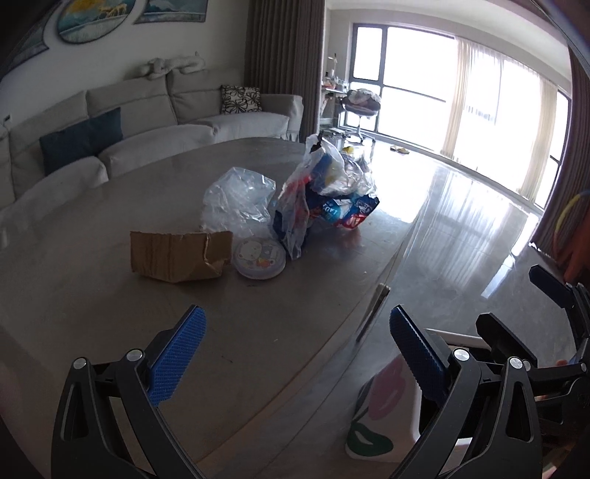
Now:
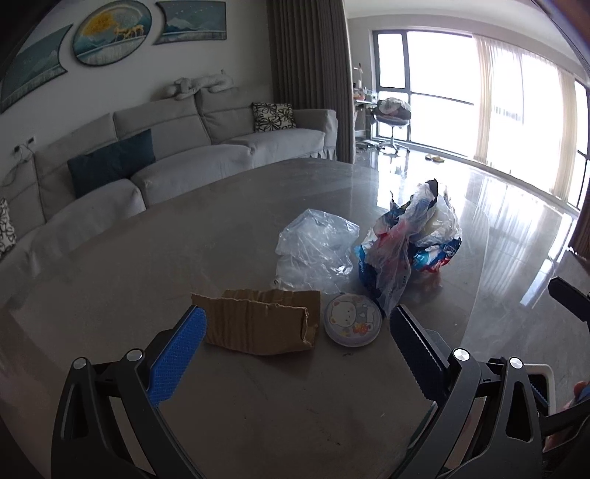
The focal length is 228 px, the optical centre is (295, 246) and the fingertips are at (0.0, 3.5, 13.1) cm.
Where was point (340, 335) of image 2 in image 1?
[245, 267]
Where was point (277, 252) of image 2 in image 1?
[204, 202]
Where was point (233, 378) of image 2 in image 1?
[154, 302]
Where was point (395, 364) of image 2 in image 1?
[294, 298]
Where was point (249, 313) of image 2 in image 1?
[171, 245]
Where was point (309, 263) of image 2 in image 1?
[227, 209]
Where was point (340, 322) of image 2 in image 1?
[246, 256]
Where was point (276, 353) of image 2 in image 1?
[188, 279]
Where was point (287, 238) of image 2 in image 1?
[213, 190]
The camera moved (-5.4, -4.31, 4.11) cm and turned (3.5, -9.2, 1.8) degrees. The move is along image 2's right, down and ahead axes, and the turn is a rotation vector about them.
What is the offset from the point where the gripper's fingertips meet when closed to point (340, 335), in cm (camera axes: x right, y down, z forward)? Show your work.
Match in image 1: (245, 267)
Lens distortion: too large to triangulate
Depth ≈ 19.0 cm
Right of the camera ≈ 4.0 cm
Down from the camera ≈ 8.0 cm
From the fingertips = (right, down, depth) - fingertips = (4.0, 8.0, 19.0) - (0.0, 3.5, 13.1) = (4.0, 4.5, 5.9) cm
Is that point where the fingertips would close? no
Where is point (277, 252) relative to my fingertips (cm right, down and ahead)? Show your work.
Match in image 1: (204, 202)
Lens distortion: too large to triangulate
Depth ≈ 24.7 cm
Right of the camera = (x - centre x) * depth / focal length = (277 - 295) * 24.7 / 228 = -1.9 cm
Down from the camera = (y - centre y) * depth / focal length = (252 - 246) * 24.7 / 228 = 0.6 cm
From the fingertips = (right, down, depth) - fingertips = (-1.9, 0.6, 24.7) - (0.0, 3.5, 13.1) = (-1.9, -2.9, 11.6) cm
Is that point where the fingertips would close? no
